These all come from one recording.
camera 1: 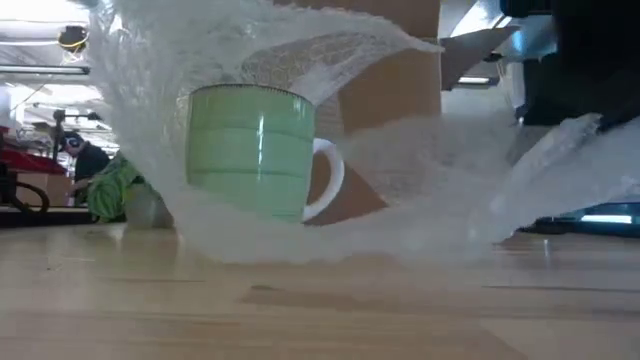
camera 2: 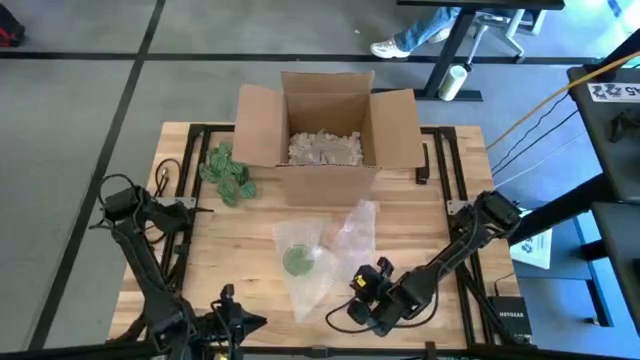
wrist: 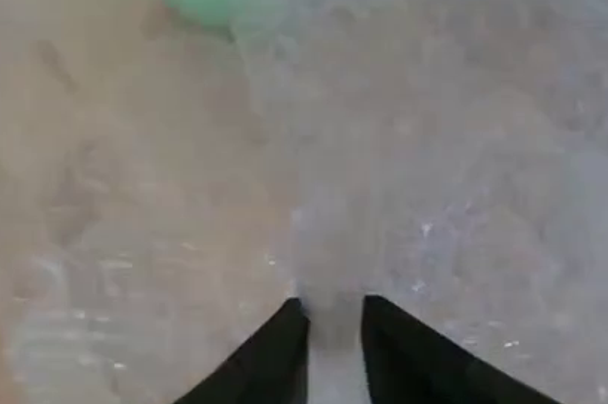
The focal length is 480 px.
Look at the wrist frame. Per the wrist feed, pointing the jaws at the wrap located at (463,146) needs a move up.
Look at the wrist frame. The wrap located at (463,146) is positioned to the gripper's right.
